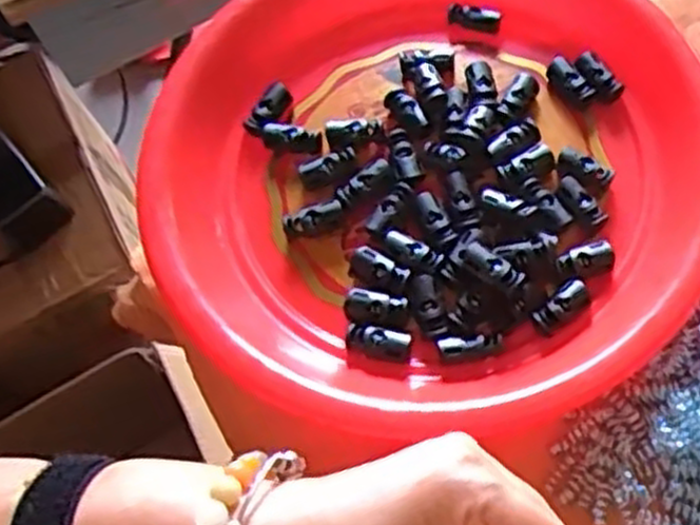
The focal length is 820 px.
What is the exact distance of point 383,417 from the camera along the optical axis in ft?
1.06

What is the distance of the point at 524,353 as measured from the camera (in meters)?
0.34

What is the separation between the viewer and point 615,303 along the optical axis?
340 millimetres

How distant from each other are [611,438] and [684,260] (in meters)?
0.08

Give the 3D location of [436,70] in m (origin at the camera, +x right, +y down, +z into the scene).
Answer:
(0.044, -0.094, 0.401)

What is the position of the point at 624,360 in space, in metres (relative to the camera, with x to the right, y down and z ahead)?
(0.109, 0.039, 0.314)

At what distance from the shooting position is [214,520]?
27.7 centimetres

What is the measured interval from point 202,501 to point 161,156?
6.33 inches

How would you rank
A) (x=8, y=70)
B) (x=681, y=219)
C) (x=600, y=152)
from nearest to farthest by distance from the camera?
1. (x=681, y=219)
2. (x=600, y=152)
3. (x=8, y=70)

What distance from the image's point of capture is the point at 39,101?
0.81 metres

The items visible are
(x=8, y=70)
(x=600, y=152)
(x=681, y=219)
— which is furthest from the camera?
(x=8, y=70)

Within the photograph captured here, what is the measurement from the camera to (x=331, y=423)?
0.33m

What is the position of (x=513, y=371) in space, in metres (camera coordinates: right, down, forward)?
(0.069, 0.045, 0.337)

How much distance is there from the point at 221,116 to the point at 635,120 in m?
0.20

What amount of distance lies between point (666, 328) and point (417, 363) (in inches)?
4.10

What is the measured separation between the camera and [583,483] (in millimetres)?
317

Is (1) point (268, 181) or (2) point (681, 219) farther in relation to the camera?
(1) point (268, 181)

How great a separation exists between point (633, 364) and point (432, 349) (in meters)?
0.08

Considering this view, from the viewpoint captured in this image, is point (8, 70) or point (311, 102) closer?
point (311, 102)

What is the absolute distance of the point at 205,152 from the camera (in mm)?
390

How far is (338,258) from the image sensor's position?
0.37m

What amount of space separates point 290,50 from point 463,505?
258 mm

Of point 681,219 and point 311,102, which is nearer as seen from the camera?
point 681,219
